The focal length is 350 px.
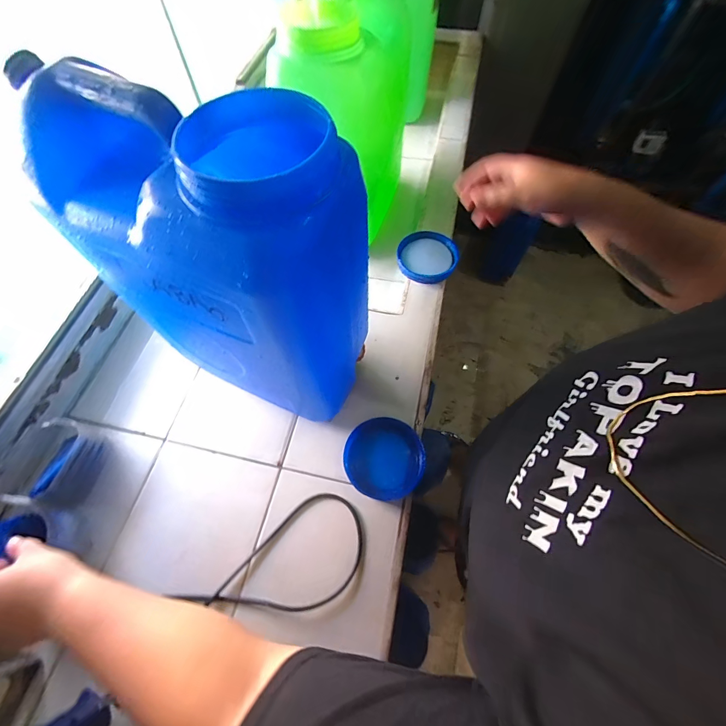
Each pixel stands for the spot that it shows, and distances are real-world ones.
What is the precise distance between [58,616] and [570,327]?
6.062 feet

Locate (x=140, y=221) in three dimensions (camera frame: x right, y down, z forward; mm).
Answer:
(-175, -112, 272)

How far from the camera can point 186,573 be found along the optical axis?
18.77 inches

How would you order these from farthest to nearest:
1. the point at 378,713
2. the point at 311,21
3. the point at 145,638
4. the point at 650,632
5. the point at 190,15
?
the point at 190,15
the point at 311,21
the point at 145,638
the point at 378,713
the point at 650,632

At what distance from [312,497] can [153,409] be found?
31.0cm

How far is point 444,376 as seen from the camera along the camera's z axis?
143.1cm

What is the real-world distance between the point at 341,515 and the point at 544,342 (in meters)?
1.381

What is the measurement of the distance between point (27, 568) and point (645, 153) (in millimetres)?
2201

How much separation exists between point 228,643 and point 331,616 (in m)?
0.206

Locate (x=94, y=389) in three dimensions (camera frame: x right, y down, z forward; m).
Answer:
(-0.466, 0.046, 0.599)

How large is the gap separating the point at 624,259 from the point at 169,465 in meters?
0.669

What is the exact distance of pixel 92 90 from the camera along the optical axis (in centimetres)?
26.3

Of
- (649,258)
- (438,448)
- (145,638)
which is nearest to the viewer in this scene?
(145,638)

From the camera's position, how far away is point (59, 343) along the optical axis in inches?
21.83

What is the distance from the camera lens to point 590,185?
1.115ft

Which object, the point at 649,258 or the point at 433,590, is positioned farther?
the point at 433,590

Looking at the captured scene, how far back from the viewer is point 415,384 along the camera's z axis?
0.601m

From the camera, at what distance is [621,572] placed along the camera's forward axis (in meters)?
0.168

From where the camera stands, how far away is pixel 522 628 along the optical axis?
0.189 m

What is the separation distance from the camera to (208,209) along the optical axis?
234 millimetres

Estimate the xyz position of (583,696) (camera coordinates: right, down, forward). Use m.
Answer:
(0.092, 0.140, 0.145)

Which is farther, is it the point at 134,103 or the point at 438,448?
the point at 438,448

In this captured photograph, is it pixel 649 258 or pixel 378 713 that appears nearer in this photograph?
pixel 378 713
